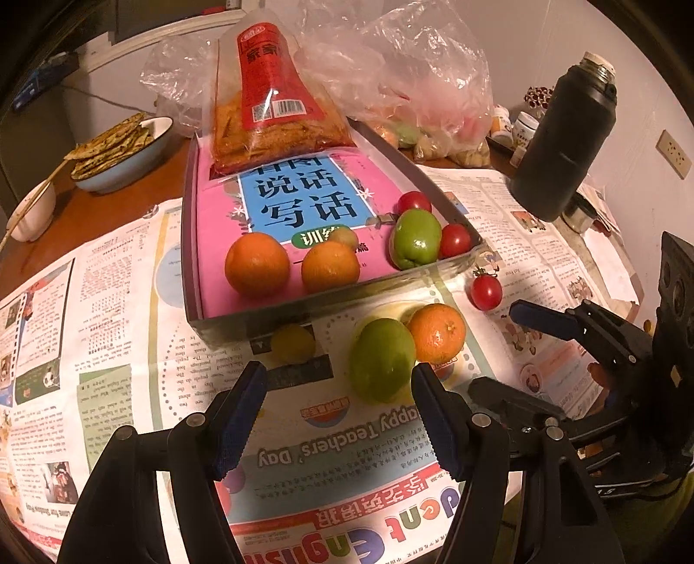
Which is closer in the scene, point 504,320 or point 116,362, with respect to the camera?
point 116,362

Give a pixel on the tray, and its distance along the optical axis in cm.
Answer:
(347, 300), 17.2 cm

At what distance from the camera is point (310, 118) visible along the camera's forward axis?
25.7 cm

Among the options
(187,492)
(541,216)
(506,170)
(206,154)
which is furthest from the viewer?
(506,170)

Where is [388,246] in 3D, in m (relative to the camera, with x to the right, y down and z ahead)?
(0.040, -0.043, 0.222)

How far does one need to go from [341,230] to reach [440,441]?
6.23 inches

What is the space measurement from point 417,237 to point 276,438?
0.160 m

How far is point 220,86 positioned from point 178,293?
0.874ft

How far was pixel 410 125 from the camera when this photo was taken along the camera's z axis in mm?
312

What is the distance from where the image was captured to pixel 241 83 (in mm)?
226

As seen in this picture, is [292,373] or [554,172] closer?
[292,373]

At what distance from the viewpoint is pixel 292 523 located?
4.33 inches

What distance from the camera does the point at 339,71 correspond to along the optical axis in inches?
9.25

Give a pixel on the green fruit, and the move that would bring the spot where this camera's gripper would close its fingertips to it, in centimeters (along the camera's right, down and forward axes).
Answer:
(382, 359), offset (2.2, -0.1, 0.9)

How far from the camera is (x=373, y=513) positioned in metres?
0.118

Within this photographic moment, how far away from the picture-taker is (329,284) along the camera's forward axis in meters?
0.165

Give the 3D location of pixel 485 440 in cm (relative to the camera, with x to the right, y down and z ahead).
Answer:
(4.3, 4.3, 6.3)

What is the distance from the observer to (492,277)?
0.199 metres

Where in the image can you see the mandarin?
[437,333]

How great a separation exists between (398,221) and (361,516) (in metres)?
0.199
